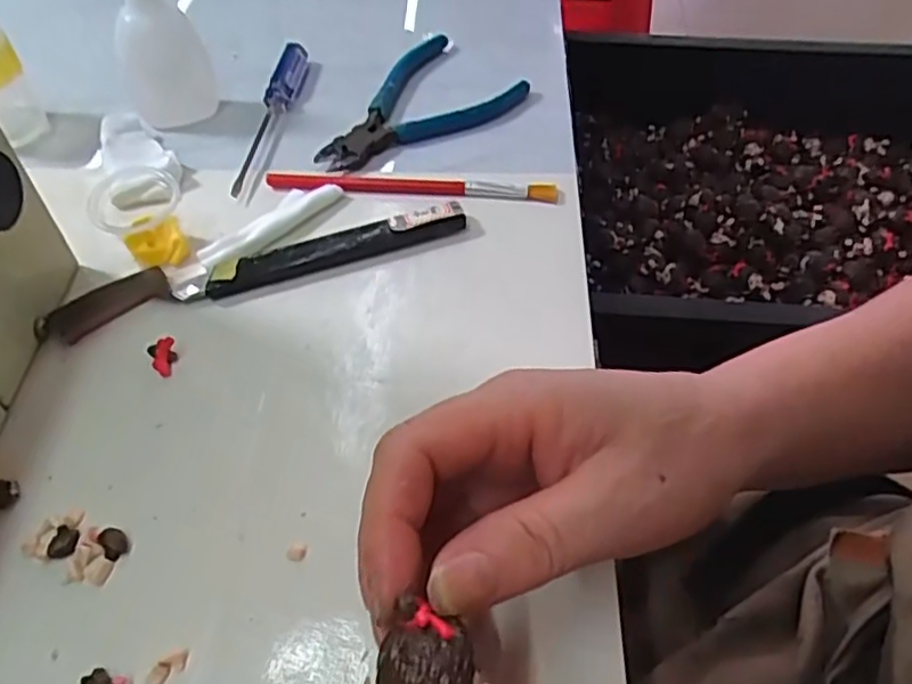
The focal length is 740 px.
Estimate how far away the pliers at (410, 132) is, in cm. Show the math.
Edge pixels: (314, 160), (529, 82)
Actual size across the line of sight ≈ 12.5 cm
Size in pixels = √((529 − 314)² + (160 − 82)²) = 229 px
Distance from the camera = focal length × actual size ÷ size in pixels = 740 × 12.5 ÷ 229 = 40.4 cm
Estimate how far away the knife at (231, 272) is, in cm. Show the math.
Edge pixels: (34, 328), (459, 207)
Actual size across the line of sight ≈ 20.1 cm
Size in pixels = √((459 − 34)² + (328 − 207)²) = 442 px
Distance from the camera = focal length × actual size ÷ size in pixels = 740 × 20.1 ÷ 442 = 33.7 cm
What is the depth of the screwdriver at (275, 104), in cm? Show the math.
Edge pixels: (302, 46), (232, 198)
Actual size across the line of sight ≈ 9.2 cm
Size in pixels = √((302 − 232)² + (198 − 46)²) = 167 px
Distance from the camera = focal length × actual size ÷ size in pixels = 740 × 9.2 ÷ 167 = 40.8 cm
